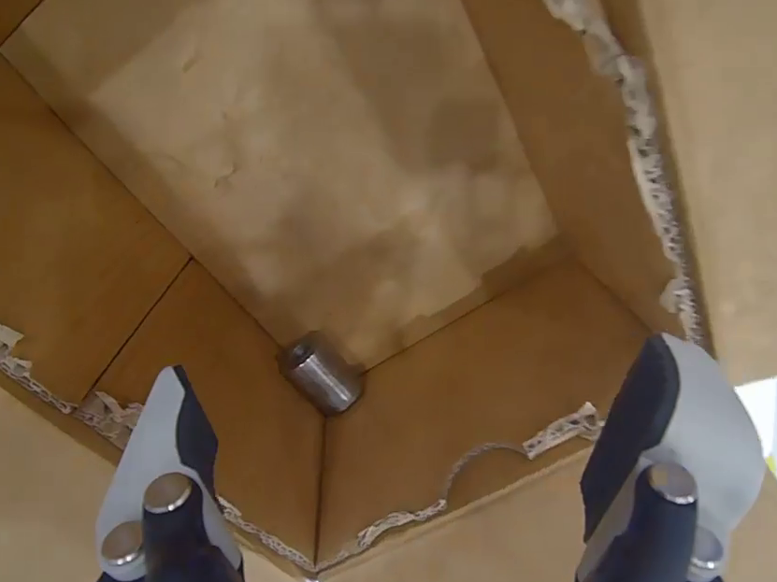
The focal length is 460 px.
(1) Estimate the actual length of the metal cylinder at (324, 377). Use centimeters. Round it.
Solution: around 6 cm
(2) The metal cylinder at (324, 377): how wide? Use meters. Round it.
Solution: around 0.04 m
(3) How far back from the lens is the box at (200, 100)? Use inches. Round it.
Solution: around 10 in
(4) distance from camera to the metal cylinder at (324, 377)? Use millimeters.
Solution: around 328 mm
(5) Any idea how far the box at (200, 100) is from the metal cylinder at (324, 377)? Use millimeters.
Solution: around 191 mm
